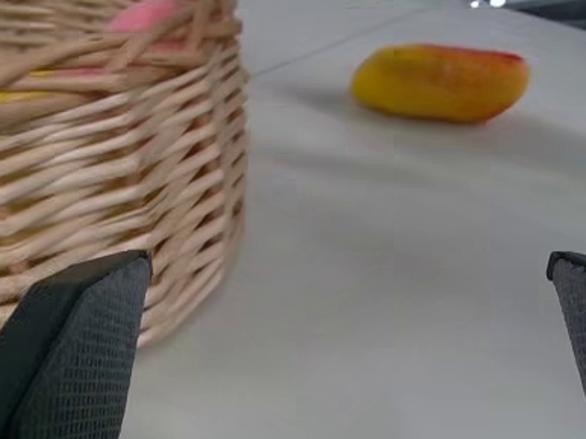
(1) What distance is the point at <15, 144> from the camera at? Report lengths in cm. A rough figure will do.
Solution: Around 14cm
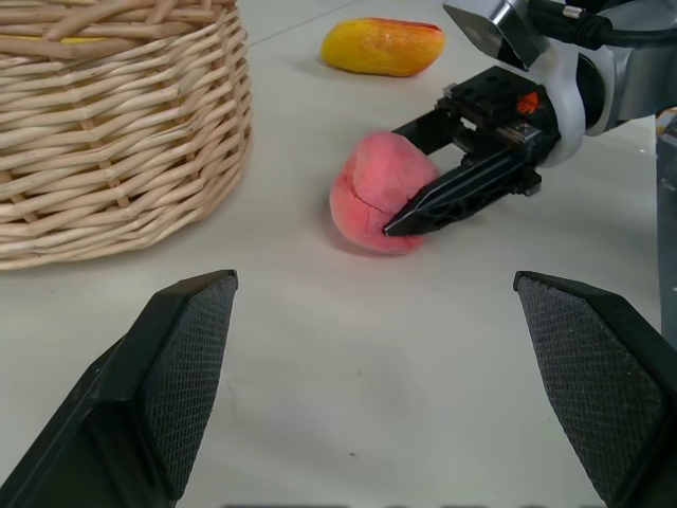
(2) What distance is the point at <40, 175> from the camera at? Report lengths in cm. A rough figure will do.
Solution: Around 16cm
